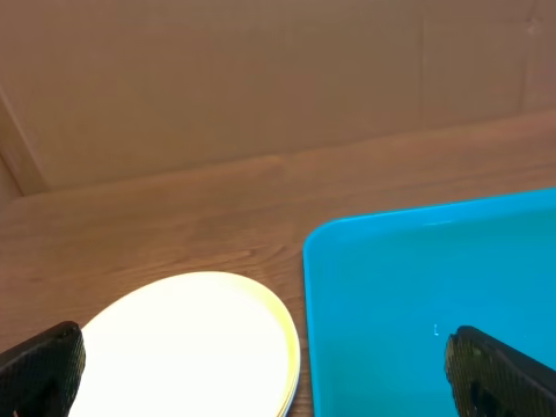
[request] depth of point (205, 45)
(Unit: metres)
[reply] 0.550
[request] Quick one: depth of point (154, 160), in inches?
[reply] 25.4
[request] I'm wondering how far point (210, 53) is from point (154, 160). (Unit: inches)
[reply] 8.1
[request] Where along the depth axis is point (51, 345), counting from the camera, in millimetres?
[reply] 80
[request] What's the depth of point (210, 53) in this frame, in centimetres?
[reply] 55.6
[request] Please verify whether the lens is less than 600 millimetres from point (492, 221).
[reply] Yep
